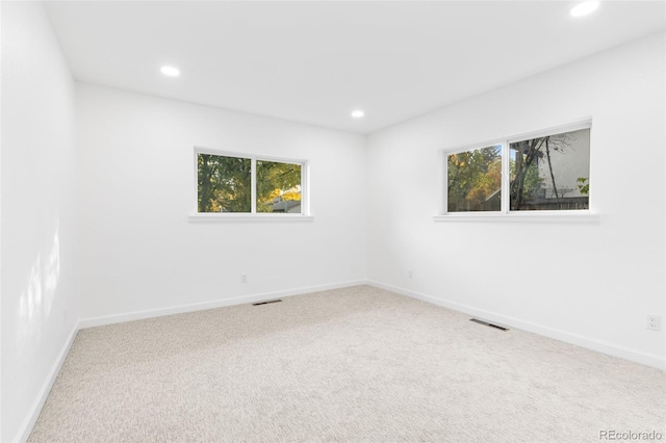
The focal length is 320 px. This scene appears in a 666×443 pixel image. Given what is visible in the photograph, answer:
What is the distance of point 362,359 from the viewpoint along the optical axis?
248cm

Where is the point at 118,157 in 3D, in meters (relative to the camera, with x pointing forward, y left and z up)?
(3.33, 2.24, 0.67)

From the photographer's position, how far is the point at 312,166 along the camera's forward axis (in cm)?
466

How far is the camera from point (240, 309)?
150 inches

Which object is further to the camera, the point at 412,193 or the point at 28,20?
the point at 412,193

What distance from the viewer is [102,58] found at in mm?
2707

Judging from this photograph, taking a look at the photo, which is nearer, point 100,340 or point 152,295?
point 100,340

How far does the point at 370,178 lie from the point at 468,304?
2.39 m

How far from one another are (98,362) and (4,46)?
212cm

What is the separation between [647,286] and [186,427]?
3.26 m

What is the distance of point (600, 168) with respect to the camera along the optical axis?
261cm

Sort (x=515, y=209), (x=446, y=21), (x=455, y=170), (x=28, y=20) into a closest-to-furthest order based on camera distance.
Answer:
(x=28, y=20), (x=446, y=21), (x=515, y=209), (x=455, y=170)

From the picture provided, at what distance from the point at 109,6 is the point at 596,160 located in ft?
12.4

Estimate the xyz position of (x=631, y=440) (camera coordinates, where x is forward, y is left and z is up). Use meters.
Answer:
(1.59, -1.48, -1.09)

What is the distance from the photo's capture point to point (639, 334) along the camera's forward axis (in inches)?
95.3

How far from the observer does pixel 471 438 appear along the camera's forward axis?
5.24ft

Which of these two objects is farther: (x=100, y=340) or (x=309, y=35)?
(x=100, y=340)

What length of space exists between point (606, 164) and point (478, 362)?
6.20 ft

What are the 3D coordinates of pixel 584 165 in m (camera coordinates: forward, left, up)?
(2.84, -2.24, 0.50)

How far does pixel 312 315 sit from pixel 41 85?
2.94 metres

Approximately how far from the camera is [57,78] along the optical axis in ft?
8.03

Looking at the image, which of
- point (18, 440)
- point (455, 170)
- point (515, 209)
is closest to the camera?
point (18, 440)

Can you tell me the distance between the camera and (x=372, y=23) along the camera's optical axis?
7.34 feet
